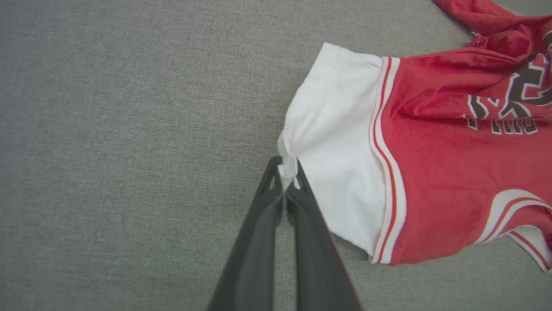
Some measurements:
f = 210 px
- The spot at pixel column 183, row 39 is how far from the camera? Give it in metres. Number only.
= 0.174
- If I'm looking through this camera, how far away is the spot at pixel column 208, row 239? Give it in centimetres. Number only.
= 14.1
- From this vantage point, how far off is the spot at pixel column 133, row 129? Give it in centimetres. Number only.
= 14.8
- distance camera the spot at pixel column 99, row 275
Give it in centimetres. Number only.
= 12.7
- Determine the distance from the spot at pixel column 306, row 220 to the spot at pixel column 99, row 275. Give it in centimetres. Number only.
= 14.5
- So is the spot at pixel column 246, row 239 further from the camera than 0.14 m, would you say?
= no
